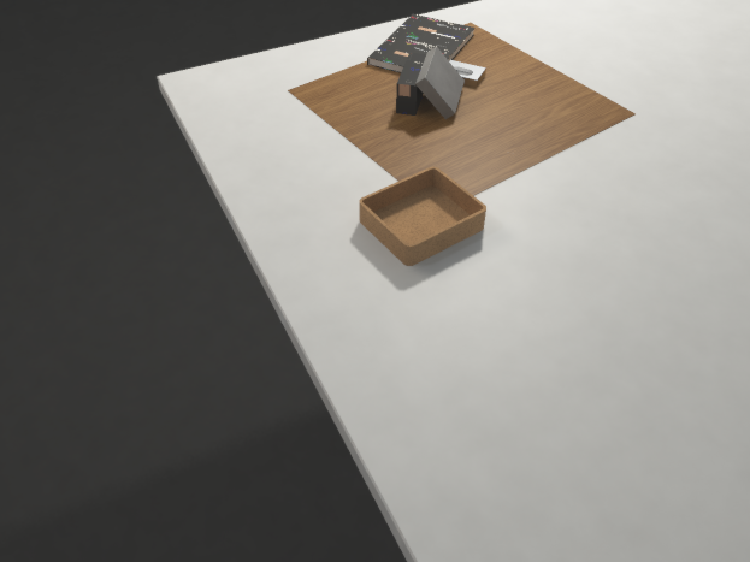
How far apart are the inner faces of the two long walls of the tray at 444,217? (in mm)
102
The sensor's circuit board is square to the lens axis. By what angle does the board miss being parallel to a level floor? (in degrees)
44
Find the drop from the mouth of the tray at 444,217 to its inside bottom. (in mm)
29
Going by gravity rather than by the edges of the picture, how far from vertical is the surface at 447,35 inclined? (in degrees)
90
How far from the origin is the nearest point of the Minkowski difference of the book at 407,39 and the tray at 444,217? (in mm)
273
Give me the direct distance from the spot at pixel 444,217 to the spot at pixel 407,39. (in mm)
462
